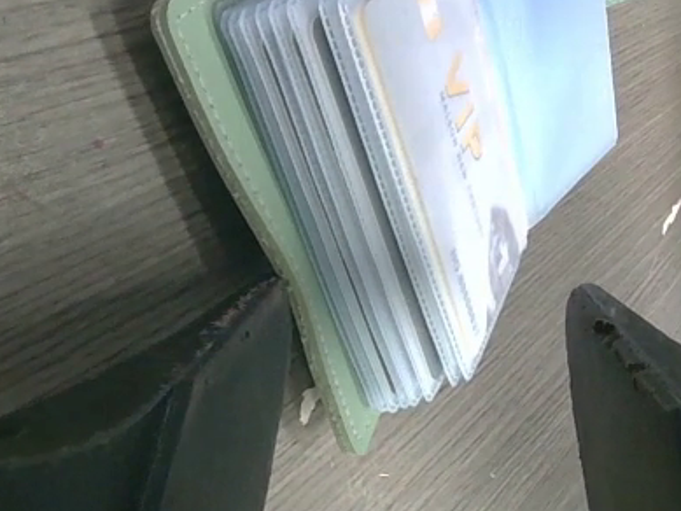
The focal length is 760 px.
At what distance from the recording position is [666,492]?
8.0cm

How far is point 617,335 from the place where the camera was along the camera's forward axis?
0.343ft

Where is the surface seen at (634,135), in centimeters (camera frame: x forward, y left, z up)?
(29.4, -12.0, 4.9)

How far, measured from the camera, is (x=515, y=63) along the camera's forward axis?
0.194m

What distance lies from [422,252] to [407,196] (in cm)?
1.4

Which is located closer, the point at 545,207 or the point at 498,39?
the point at 498,39

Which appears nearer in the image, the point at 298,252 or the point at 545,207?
the point at 298,252

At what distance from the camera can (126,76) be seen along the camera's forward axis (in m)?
0.132

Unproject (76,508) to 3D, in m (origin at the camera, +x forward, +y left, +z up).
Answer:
(0.066, 0.021, -0.020)

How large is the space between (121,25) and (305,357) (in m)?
0.080

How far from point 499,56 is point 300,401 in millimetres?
97

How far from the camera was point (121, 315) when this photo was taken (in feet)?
0.452

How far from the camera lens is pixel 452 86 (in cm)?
16.1

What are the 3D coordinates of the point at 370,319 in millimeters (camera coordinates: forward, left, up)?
(157, -7, -13)

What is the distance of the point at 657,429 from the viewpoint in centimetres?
8.2

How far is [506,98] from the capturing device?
0.189 metres

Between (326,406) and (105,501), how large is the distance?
98mm

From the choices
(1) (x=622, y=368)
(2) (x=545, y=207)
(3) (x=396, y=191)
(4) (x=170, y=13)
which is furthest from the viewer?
(2) (x=545, y=207)

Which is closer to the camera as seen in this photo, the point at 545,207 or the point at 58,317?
the point at 58,317

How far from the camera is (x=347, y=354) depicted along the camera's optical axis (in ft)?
0.531

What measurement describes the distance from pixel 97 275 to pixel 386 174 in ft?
0.176

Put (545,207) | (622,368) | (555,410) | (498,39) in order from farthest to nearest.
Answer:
(555,410) > (545,207) > (498,39) > (622,368)

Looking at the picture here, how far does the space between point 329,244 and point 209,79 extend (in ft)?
0.128
